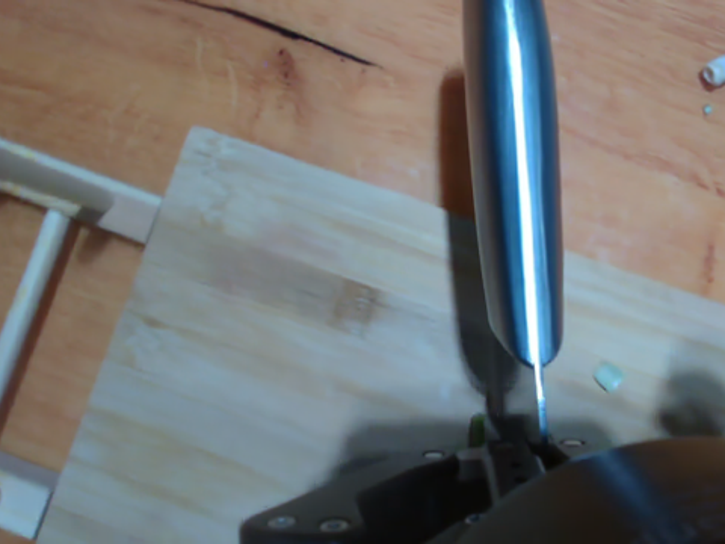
<question>From the camera, how far is the point at (325, 41)? Roughly is fine.</question>
<answer>approx. 11 inches</answer>
<question>Need depth of the point at (234, 139) from the camera. Roughly is fine.</question>
<answer>approx. 10 inches</answer>
<question>What's the z-distance of the point at (552, 23) from the camera? Roughly is fine.</question>
<answer>approx. 11 inches</answer>
<question>What's the camera depth reading for the point at (635, 268)? Roughly is fine.</question>
<answer>approx. 10 inches</answer>
